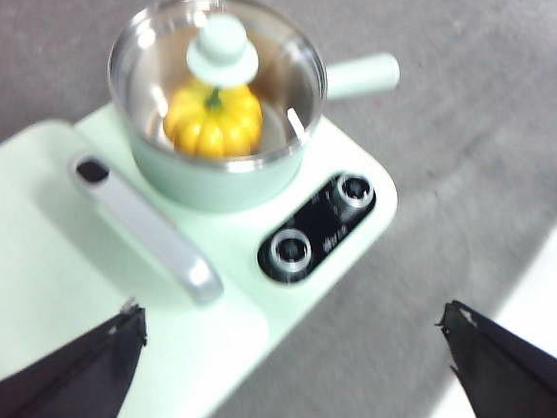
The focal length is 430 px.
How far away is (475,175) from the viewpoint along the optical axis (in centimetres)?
49.4

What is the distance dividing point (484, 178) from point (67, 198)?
42.6cm

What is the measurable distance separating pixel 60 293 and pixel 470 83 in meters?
0.51

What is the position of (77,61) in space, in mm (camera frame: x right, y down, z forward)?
(-217, -159, 484)

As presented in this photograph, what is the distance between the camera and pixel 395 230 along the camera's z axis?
1.483 ft

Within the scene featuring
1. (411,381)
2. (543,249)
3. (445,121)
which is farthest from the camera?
(445,121)

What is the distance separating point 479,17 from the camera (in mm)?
604

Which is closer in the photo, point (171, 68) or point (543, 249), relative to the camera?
point (171, 68)

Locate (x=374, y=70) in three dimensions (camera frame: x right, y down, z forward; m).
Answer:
(0.085, -0.123, 0.385)

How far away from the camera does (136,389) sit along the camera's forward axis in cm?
28.4

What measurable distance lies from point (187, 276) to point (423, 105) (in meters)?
0.38

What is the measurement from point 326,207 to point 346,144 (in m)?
0.07

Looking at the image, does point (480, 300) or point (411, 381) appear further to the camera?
point (480, 300)

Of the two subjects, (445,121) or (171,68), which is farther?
(445,121)

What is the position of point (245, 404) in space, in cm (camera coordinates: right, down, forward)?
(-2.7, 16.4, 36.8)

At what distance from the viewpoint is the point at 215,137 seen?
1.112 feet

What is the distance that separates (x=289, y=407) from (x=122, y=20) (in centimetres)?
45.5

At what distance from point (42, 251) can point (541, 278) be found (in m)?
0.46

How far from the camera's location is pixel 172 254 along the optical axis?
0.28 meters

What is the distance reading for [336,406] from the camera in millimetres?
376

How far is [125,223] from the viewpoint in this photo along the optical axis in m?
0.29

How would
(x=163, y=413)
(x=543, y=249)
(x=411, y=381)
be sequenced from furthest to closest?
(x=543, y=249)
(x=411, y=381)
(x=163, y=413)

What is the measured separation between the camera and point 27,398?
3.13 inches
